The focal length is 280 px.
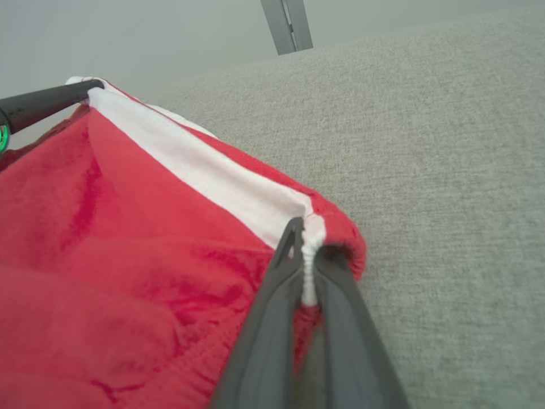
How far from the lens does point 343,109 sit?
166 millimetres

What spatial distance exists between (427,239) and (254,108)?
0.496 feet

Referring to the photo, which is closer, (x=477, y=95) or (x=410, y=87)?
(x=477, y=95)

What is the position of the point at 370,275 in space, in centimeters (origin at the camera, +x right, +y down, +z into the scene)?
(3.5, 2.5, 9.6)

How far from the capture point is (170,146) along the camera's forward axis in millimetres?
170

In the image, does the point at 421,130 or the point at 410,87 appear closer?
the point at 421,130

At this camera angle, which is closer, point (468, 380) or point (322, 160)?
point (468, 380)

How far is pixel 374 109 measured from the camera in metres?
0.156

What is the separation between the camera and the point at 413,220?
104mm

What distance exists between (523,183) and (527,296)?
0.047 metres

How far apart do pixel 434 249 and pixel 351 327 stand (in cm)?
5.3

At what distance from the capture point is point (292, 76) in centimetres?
22.5

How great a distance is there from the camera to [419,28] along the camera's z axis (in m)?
0.220

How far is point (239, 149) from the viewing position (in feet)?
0.564

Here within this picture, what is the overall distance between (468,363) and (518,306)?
0.92 inches

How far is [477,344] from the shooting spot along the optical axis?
73 mm

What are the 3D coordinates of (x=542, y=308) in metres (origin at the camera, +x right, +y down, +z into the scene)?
(0.079, 0.031, 0.072)

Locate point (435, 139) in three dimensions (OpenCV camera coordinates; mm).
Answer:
(78, -31, 126)

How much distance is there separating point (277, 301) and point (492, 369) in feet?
0.202

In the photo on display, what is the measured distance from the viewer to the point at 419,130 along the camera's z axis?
13.3cm

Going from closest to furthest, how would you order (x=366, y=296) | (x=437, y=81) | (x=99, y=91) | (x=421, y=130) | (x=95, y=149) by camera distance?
(x=366, y=296), (x=421, y=130), (x=437, y=81), (x=95, y=149), (x=99, y=91)

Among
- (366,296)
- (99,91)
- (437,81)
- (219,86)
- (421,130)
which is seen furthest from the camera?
(219,86)

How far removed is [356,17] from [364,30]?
0.091ft
